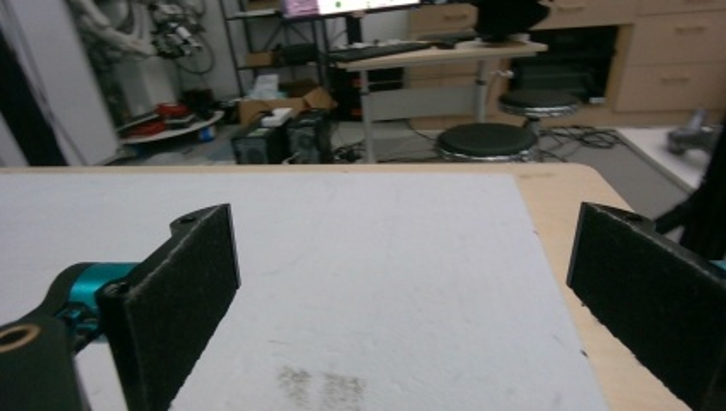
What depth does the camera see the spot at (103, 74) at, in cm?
Its depth is about 261.9 cm.
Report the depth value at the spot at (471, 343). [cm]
Approximately 22.4 cm.
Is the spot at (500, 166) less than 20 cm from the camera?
No.
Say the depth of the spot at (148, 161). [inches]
102.2 in from the camera.
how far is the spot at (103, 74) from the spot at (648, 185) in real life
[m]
It comes to 3.418 m.
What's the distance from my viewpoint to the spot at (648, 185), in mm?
It's about 1763 mm away.
